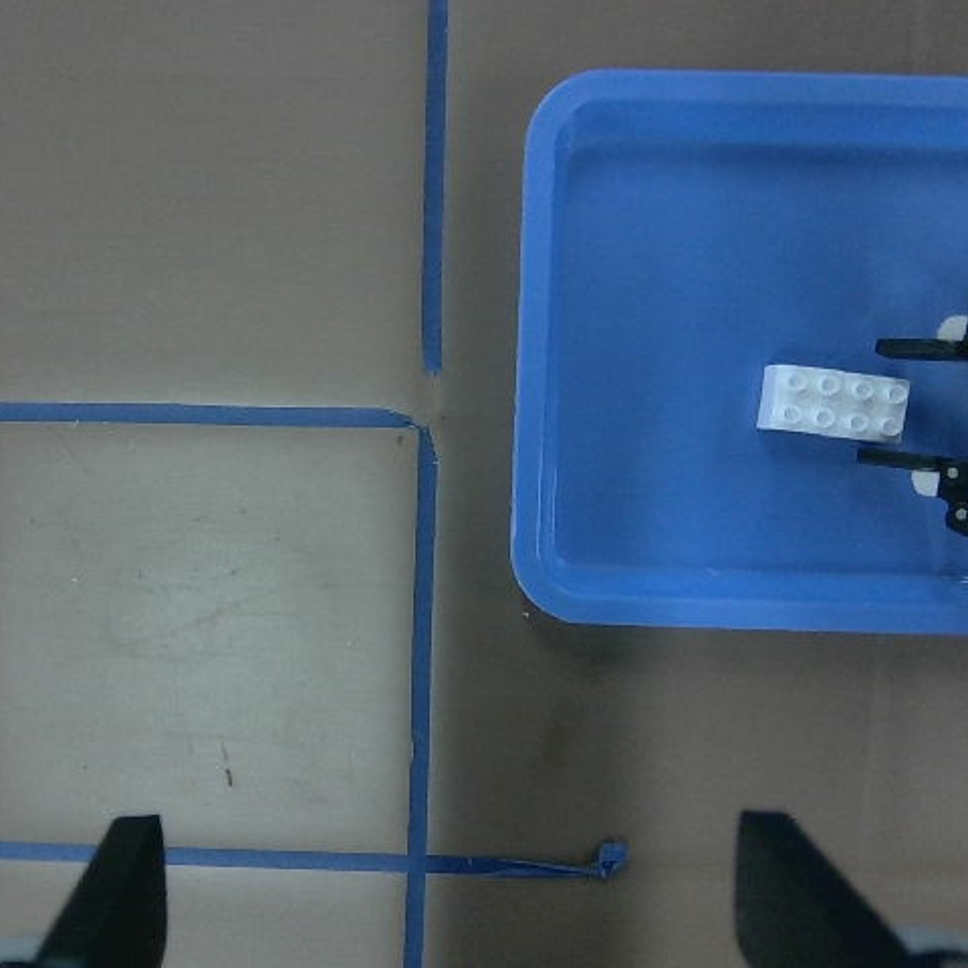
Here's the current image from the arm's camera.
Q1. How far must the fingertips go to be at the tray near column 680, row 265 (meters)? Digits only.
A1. 0.385

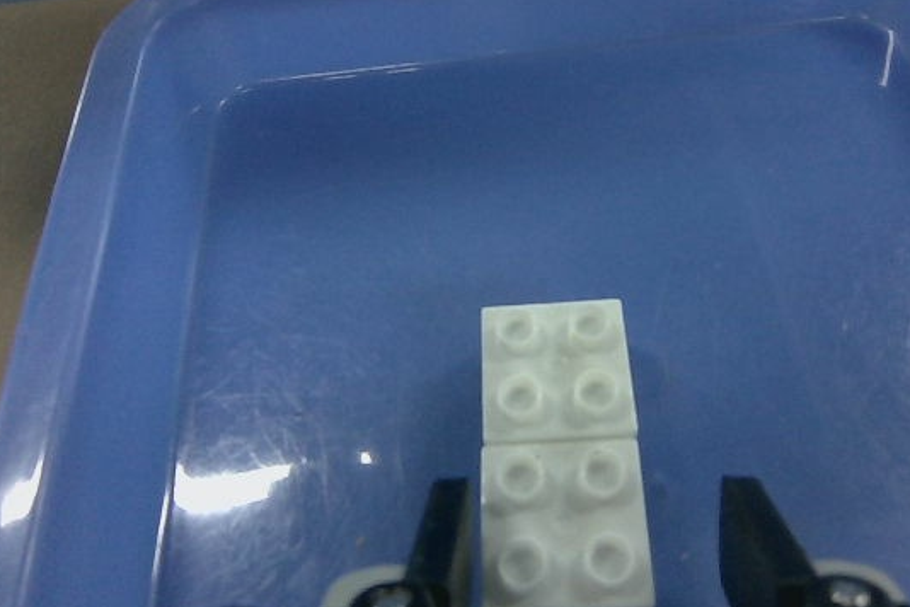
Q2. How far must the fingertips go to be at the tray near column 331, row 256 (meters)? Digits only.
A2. 0.102

